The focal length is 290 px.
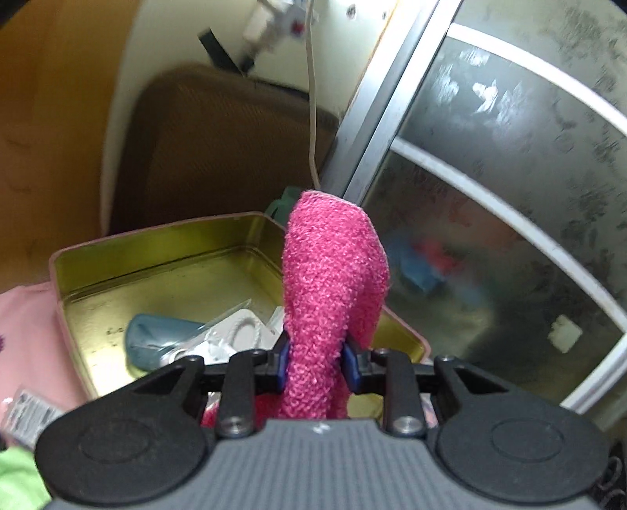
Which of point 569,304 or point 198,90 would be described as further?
point 569,304

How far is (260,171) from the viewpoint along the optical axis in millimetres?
400

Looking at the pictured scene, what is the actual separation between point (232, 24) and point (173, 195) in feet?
0.715

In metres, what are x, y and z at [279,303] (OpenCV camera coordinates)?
(-0.052, 0.051, 0.394)

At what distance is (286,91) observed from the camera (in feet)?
1.179

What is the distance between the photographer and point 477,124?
0.407 m

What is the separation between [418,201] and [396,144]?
11.4 centimetres

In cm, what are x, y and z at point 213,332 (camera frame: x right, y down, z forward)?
(-9.8, 6.2, 25.8)

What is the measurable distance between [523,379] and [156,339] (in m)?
0.602

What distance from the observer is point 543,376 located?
410 millimetres

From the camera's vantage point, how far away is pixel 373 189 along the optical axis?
0.545m

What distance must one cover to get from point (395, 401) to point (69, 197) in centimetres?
34.2

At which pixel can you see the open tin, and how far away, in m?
[165, 271], 0.332 m

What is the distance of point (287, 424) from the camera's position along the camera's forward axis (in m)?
0.059

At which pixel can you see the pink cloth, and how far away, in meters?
(333, 290), 0.123 meters

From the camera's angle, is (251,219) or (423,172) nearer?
(251,219)

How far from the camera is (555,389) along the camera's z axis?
0.395 metres

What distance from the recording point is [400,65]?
431mm

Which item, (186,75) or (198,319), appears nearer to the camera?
(186,75)
